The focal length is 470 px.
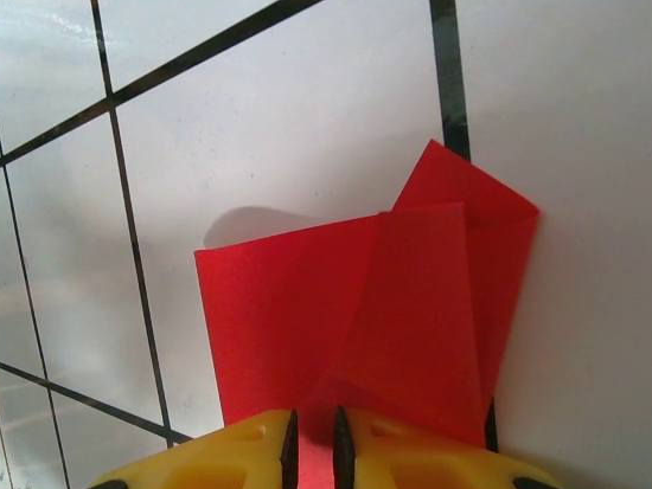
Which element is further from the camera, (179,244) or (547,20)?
(179,244)

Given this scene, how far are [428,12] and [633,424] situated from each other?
64 mm

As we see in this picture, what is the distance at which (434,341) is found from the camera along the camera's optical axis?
3.00 inches

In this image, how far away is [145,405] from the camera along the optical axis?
14.7cm

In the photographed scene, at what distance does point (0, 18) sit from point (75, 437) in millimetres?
169

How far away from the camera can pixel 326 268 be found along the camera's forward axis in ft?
0.29

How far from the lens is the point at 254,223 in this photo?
0.333 feet

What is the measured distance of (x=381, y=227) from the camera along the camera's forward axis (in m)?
0.08

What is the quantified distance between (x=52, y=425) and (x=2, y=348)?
0.06 m

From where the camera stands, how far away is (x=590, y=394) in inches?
2.53

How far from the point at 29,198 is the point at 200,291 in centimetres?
11.7

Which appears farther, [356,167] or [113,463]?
[113,463]

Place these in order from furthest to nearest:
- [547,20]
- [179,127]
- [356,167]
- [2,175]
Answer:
[2,175]
[179,127]
[356,167]
[547,20]

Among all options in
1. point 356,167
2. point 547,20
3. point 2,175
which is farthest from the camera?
point 2,175

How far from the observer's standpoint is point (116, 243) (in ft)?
0.47

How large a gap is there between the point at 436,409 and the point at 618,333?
0.098 ft

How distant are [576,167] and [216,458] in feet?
0.21

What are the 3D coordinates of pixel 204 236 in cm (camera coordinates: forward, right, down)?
(11.3, -3.0, -0.2)

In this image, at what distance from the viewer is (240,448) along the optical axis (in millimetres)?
71

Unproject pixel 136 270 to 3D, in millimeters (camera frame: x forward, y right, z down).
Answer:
(137, -56, 8)

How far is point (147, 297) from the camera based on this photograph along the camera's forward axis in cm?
13.5

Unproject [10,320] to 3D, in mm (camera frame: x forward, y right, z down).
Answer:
(223, -156, 37)
